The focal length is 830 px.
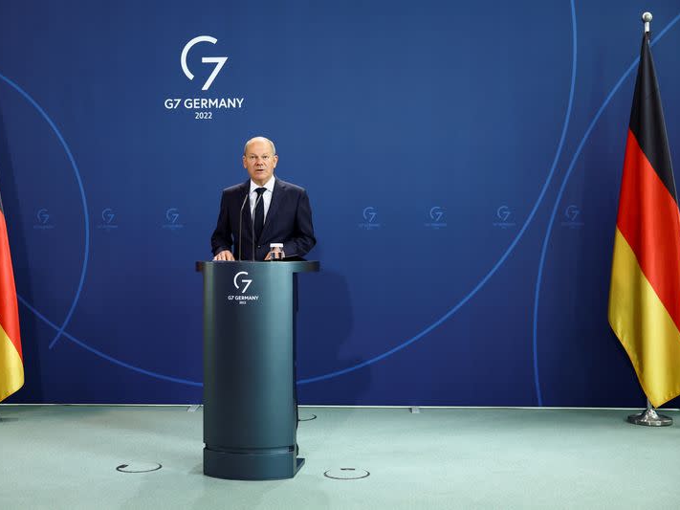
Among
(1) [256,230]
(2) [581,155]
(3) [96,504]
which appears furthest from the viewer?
(2) [581,155]

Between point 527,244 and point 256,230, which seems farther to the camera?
point 527,244

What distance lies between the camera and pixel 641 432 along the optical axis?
193 inches

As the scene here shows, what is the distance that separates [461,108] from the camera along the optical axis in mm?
5634

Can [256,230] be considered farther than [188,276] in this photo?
No

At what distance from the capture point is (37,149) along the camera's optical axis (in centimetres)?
573

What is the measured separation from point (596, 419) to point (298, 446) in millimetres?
2013

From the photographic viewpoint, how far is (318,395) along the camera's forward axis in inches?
224

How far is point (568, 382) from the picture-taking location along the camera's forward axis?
5.63 metres

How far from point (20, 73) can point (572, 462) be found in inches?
172

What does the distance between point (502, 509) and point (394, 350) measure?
2.40m

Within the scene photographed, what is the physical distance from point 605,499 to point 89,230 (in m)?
3.83

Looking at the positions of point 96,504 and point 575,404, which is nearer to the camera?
point 96,504

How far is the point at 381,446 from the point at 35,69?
11.5 ft

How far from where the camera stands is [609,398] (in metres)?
5.61

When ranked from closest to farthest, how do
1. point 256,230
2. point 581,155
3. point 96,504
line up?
point 96,504 → point 256,230 → point 581,155

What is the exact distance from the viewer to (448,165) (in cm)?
564

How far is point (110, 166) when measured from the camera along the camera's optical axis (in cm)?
572

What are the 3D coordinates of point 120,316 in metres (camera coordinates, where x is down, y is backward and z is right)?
(0.42, -5.73, -1.53)

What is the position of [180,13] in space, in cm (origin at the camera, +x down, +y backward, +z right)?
(-166, -568, -110)

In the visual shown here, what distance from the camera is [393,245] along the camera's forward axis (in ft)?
18.6

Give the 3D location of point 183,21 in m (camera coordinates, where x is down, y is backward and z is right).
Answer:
(-1.60, -5.68, -1.08)

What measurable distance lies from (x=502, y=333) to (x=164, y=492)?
9.26 feet
